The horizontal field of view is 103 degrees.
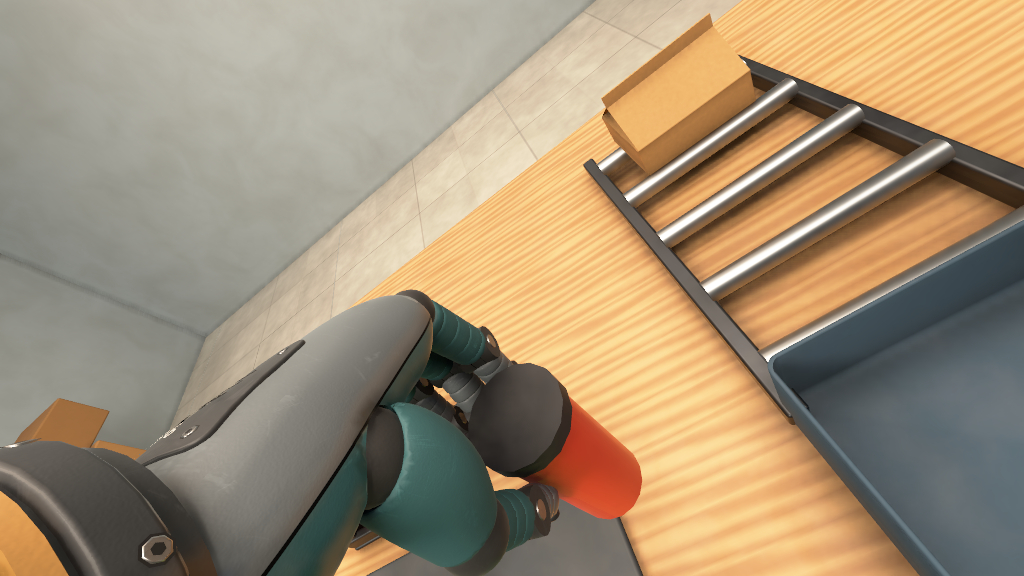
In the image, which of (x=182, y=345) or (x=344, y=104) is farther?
(x=182, y=345)

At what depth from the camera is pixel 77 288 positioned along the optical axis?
3.203 metres

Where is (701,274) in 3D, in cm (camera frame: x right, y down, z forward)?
(18.7, -1.3, 40.3)

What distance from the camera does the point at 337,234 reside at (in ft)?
10.736

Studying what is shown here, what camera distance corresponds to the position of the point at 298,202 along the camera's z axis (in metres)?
3.204

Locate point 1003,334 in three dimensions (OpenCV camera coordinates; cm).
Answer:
(31.1, 2.9, 25.9)

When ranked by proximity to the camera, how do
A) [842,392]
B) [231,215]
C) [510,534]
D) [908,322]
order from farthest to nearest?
[231,215] > [842,392] > [908,322] > [510,534]

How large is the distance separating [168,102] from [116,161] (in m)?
0.591

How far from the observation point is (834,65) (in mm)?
440

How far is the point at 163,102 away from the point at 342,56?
3.774 ft

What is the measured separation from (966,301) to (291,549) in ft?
1.278

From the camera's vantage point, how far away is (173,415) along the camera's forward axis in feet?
10.642

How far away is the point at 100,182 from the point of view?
2.783m

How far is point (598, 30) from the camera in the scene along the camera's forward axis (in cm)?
251.6

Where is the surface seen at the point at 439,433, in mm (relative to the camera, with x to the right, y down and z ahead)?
(-17, 35, 98)

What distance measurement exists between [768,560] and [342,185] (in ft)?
11.265

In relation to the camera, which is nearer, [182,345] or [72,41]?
[72,41]

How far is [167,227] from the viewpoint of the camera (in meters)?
3.090

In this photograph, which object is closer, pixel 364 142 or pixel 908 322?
pixel 908 322

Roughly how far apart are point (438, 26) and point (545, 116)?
1029 mm

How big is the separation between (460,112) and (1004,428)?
320.4 centimetres

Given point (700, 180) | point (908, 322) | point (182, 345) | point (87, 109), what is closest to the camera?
point (908, 322)

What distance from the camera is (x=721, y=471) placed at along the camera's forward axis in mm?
309
